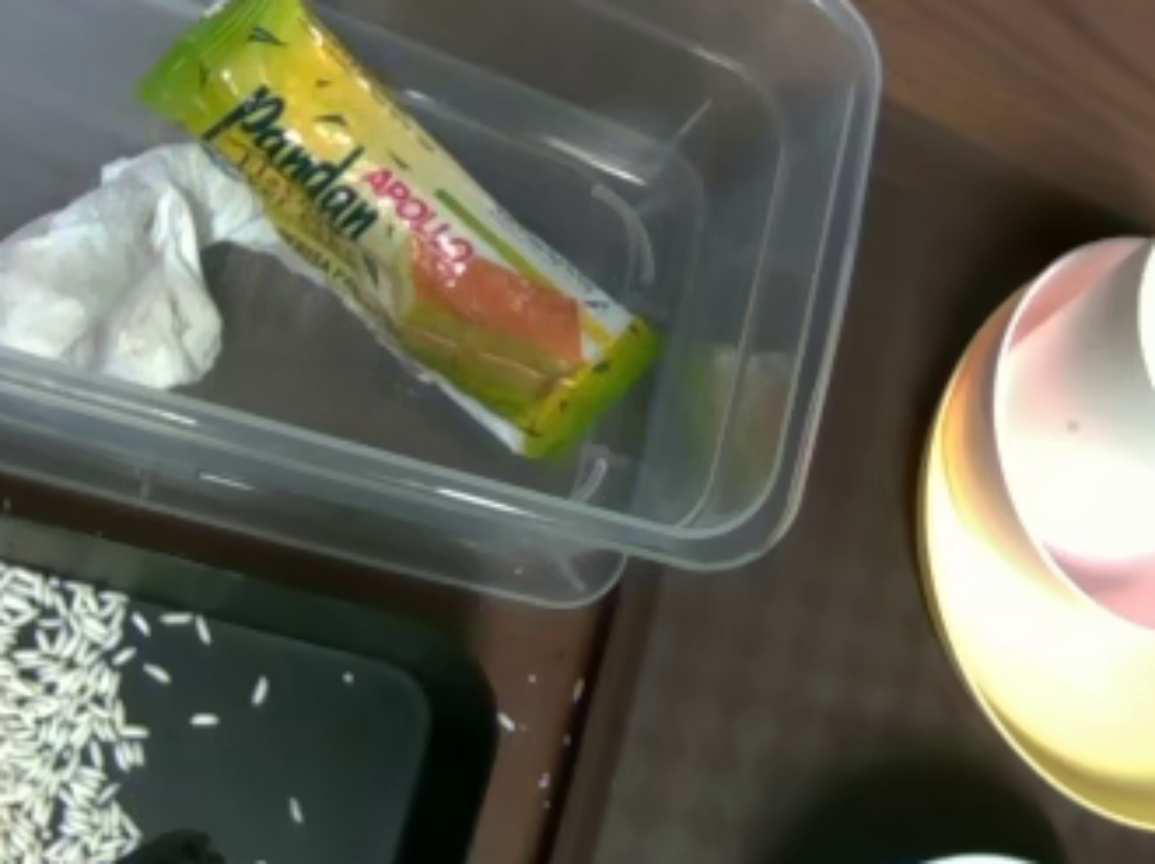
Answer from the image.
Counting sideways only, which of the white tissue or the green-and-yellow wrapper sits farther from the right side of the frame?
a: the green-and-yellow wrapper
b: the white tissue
b

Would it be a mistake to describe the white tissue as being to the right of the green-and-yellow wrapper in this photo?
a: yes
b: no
a

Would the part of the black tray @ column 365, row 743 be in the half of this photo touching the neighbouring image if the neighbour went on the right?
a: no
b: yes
a

